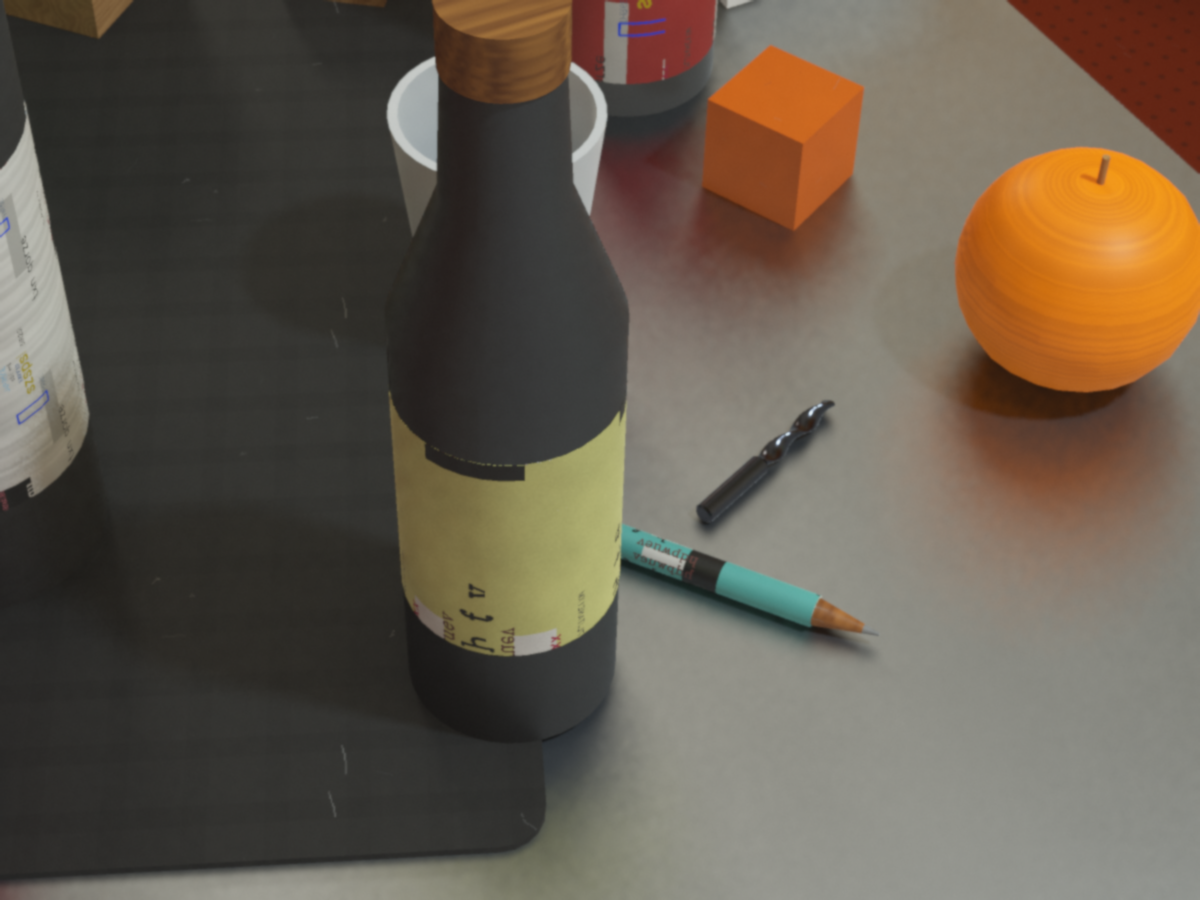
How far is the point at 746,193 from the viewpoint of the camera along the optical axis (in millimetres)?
790

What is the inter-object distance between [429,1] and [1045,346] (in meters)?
0.302

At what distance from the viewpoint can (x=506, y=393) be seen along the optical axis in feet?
1.744

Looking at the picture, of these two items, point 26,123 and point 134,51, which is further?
point 134,51

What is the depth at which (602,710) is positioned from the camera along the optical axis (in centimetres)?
64.5

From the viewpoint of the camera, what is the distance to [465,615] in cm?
59.5

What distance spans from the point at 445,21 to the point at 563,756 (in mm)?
236

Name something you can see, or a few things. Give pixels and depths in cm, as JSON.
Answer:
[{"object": "bottle", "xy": [508, 393], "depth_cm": 53.1}]

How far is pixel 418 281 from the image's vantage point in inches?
20.89

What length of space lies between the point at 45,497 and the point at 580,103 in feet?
0.668

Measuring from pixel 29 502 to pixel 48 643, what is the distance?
0.044 meters

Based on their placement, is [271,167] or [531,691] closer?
[531,691]

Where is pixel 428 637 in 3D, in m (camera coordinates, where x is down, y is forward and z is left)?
(0.051, 0.614, 0.047)

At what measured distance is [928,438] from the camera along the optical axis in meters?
0.720

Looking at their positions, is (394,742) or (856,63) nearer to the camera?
(394,742)

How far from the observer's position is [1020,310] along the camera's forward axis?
69.5 cm

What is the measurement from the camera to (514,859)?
0.610 meters

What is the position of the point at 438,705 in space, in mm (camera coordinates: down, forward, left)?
(72, 633, 45)
